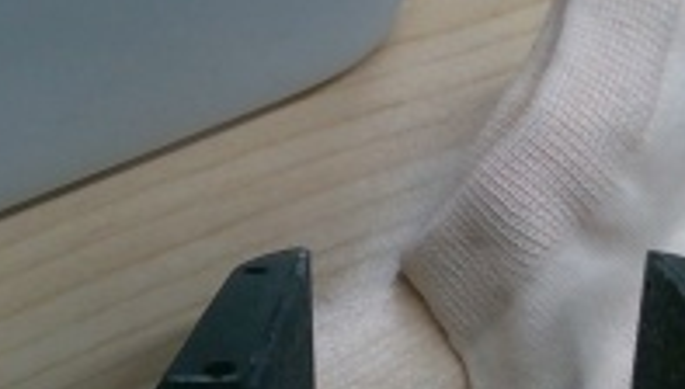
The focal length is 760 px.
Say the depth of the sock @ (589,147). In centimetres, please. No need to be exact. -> 11 cm
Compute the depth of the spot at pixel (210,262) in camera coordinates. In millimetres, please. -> 132 mm
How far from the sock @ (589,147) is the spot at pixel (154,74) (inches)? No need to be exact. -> 3 in
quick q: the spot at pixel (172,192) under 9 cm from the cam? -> No
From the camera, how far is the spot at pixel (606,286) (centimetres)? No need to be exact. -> 12 cm
